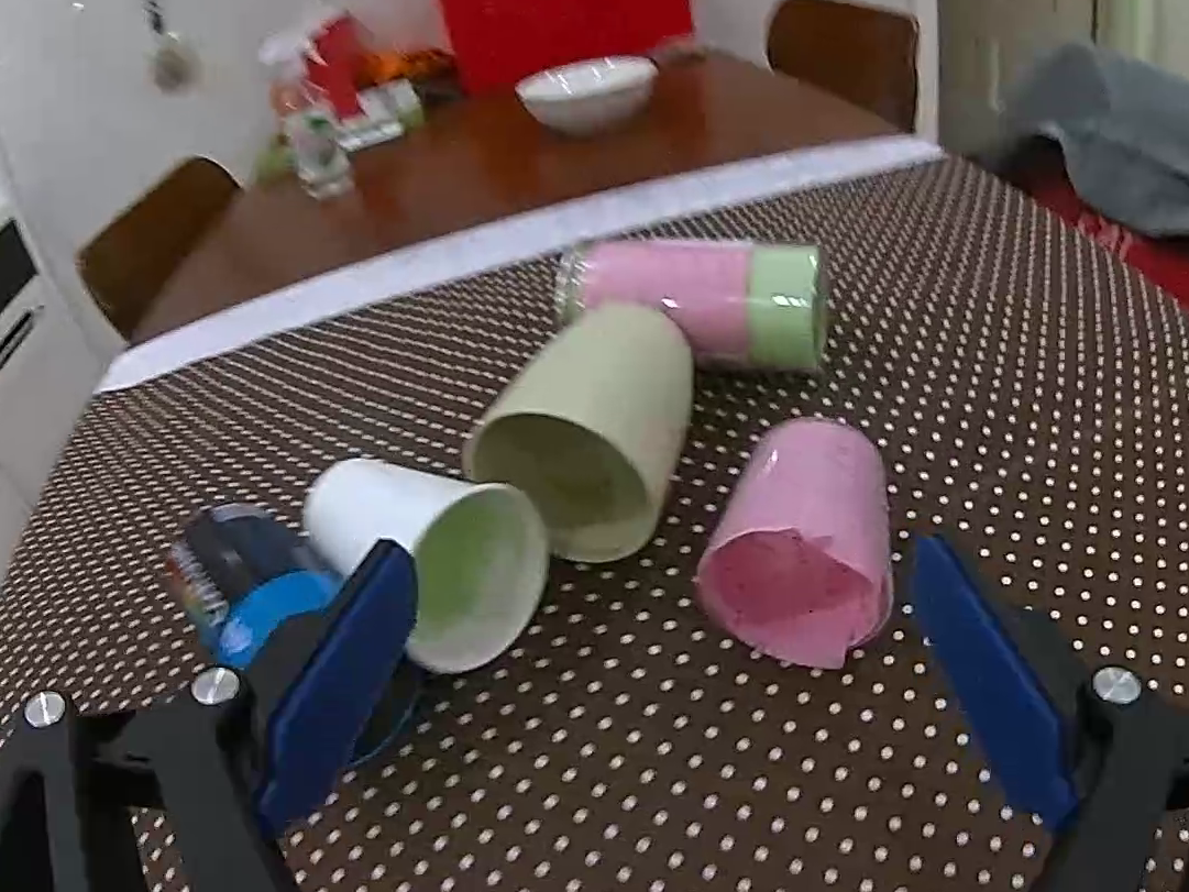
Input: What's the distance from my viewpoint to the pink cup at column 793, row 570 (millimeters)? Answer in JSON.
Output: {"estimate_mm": 228}
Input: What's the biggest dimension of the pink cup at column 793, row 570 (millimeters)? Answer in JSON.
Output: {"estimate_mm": 88}
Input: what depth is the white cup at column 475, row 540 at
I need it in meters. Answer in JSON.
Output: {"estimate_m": 0.251}
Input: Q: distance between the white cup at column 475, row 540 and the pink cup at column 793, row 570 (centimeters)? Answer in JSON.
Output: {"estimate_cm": 12.1}
